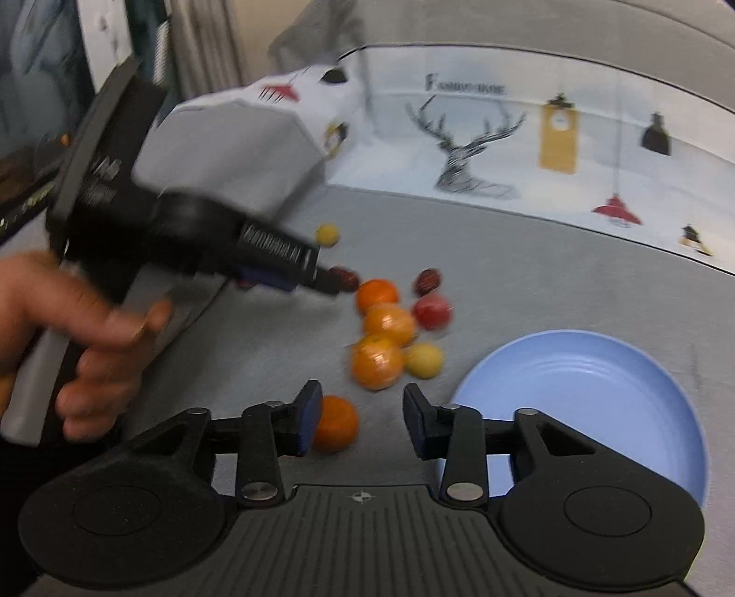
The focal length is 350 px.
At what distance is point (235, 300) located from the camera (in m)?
0.341

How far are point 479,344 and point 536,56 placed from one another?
472 mm

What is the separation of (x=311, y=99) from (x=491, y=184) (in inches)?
11.84

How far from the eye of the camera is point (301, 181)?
442 mm

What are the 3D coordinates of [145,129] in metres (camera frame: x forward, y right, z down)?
(0.117, -0.097, -0.075)

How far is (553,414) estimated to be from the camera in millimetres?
210

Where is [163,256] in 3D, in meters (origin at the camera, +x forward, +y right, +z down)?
(0.141, -0.095, -0.020)

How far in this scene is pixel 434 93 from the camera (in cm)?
49.9

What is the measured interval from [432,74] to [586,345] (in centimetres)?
48.1

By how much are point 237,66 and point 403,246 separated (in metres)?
0.845

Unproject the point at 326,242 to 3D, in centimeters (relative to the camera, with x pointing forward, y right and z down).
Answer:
(39.3, -4.7, -6.4)

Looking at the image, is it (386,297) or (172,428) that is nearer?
(172,428)

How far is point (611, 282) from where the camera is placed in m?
0.304

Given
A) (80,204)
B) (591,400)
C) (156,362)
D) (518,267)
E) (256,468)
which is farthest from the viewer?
(518,267)

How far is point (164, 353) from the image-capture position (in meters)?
0.294

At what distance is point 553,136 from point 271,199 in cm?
43.0

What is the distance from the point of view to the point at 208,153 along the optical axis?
0.331 meters

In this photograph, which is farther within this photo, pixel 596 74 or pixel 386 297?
pixel 596 74

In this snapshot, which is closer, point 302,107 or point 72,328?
point 72,328

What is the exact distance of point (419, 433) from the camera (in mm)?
99

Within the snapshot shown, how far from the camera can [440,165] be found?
52.0cm

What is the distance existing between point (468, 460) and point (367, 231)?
14.34 inches

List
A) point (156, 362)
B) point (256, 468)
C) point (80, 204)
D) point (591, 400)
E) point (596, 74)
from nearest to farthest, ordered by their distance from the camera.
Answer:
point (256, 468) → point (80, 204) → point (591, 400) → point (156, 362) → point (596, 74)
